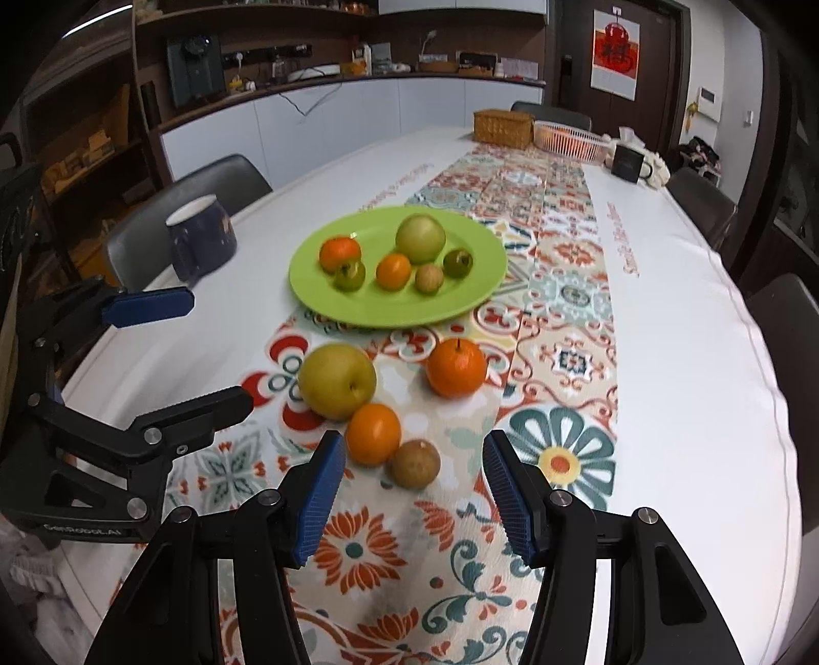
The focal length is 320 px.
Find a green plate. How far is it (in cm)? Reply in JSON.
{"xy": [371, 306], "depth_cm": 26.3}
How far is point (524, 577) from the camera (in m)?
0.136
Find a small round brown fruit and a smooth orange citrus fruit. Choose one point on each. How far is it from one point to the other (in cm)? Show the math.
Small round brown fruit: pixel (413, 467), depth: about 16.4 cm
Smooth orange citrus fruit: pixel (373, 430), depth: about 17.3 cm
Difference in the image plane: about 2.9 cm
Depth difference = 17.3 - 16.4 = 0.9 cm
Distance = sqrt(difference in the image plane^2 + depth difference^2) = sqrt(2.9^2 + 0.9^2) = 3.0 cm
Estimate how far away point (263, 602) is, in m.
0.042
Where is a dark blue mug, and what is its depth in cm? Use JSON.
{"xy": [203, 239], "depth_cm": 30.8}
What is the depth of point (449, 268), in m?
0.288
